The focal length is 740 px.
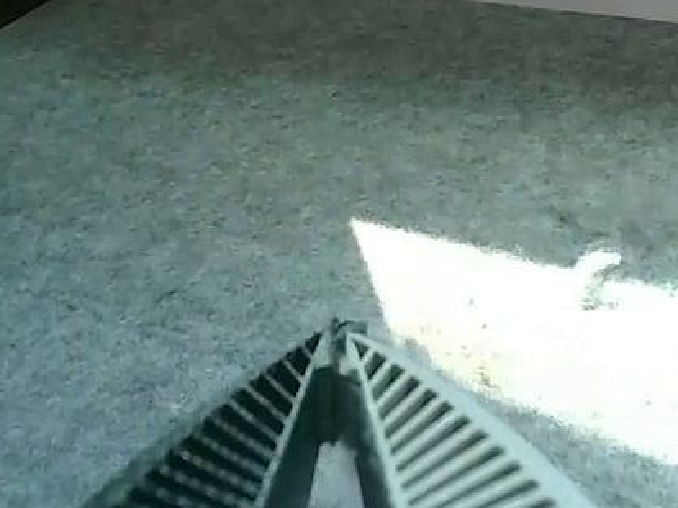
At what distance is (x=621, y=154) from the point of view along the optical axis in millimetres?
325

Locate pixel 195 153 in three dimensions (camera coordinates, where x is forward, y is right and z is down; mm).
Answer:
(360, -70, -49)

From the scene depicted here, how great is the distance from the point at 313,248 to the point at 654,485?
0.498 feet

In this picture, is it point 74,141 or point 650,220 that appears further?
point 74,141

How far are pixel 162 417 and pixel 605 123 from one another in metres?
0.23

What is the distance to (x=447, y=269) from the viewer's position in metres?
0.28

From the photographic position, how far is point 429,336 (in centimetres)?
26.3

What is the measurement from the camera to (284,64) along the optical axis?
16.28 inches

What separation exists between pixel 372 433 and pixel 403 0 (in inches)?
15.59

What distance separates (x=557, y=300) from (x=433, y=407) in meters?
0.17

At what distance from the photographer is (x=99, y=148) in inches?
14.60

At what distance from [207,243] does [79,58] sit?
0.647ft

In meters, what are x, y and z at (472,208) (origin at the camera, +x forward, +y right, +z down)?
(0.310, 0.056, -0.019)

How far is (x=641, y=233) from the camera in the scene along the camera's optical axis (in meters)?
0.29

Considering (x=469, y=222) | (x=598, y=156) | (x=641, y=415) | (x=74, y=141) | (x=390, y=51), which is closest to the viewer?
(x=641, y=415)

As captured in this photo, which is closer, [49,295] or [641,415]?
[641,415]

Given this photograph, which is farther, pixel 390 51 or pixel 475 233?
pixel 390 51

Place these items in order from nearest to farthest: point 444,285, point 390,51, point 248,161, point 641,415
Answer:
point 641,415, point 444,285, point 248,161, point 390,51

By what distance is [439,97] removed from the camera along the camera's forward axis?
1.227 ft

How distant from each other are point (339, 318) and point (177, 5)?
297mm

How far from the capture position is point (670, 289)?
266mm

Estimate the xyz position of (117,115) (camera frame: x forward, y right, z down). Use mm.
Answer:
(392, -117, -73)

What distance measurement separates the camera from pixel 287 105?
15.06 inches
